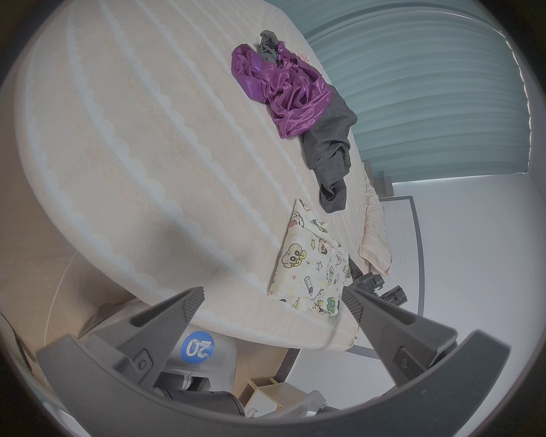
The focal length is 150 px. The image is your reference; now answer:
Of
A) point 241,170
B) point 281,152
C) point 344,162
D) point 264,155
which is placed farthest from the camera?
point 344,162

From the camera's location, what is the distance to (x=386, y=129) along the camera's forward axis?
3.583 feet

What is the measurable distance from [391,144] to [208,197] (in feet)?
5.982

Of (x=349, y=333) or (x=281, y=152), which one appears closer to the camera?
(x=281, y=152)

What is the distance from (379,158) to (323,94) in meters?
1.612

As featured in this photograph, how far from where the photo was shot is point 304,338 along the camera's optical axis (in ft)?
1.066

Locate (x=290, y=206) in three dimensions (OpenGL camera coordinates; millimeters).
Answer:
(36, 24, -294)

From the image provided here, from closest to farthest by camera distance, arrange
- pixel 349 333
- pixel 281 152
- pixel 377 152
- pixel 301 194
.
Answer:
pixel 281 152 < pixel 301 194 < pixel 349 333 < pixel 377 152

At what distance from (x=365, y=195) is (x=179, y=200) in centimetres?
118.2

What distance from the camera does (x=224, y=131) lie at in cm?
19.0

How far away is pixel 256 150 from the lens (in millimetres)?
235

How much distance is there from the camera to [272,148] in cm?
26.6

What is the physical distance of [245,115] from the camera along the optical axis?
0.221 metres

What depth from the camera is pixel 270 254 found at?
24.4cm

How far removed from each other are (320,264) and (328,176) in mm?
236

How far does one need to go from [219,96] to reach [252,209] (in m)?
0.188

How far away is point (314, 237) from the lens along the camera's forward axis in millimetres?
289

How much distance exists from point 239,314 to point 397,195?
6.060 ft

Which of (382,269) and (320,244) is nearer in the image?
(320,244)

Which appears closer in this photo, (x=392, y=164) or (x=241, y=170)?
(x=241, y=170)

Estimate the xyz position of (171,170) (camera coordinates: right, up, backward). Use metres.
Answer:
(-0.110, 0.053, -0.137)

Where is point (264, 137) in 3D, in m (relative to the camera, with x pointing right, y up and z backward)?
(-0.016, 0.149, -0.252)

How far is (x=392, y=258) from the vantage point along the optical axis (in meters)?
0.940
